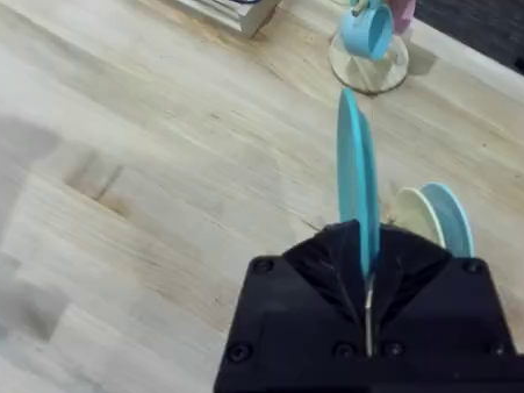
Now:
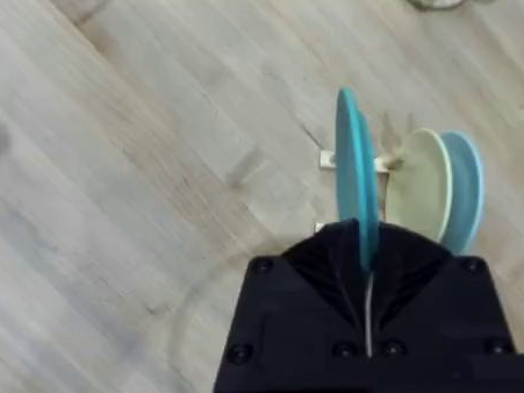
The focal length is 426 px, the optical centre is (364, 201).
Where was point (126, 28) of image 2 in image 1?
[136, 188]
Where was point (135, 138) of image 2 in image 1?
[164, 276]
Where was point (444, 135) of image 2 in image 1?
[422, 188]
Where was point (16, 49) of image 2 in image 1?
[51, 233]
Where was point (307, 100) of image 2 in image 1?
[300, 198]
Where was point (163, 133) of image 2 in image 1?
[186, 264]
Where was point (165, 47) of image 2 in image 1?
[171, 192]
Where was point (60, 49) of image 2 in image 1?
[87, 222]
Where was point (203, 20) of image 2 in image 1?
[197, 161]
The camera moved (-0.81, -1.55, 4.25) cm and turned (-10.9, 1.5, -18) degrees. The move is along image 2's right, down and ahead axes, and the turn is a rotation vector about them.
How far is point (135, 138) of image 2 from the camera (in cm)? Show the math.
Match in image 1: (164, 276)
Lens distortion: small
With the camera's turn undone = (164, 276) rotated by (10.9, -1.5, 18) degrees = (150, 128)
Parallax in x = 150 - 135 = 15 px
Pixels from centre = 150 - 364 = -214 px
Depth = (focal length * move right - pixels from centre * move ahead) / parallax = (426 * (-0.81) - (-214) * 4.25) / 15 = (-345.06 - (-909.5)) / 15 = 564.44 / 15 = 37.6 cm
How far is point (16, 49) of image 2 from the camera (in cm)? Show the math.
Match in image 1: (51, 233)
Lens distortion: small
With the camera's turn undone = (51, 233) rotated by (10.9, -1.5, 18) degrees = (44, 48)
Parallax in x = 44 - 16 = 28 px
Pixels from centre = 44 - 364 = -320 px
Depth = (focal length * move right - pixels from centre * move ahead) / parallax = (426 * (-0.81) - (-320) * 4.25) / 28 = (-345.06 - (-1360)) / 28 = 1014.94 / 28 = 36.2 cm
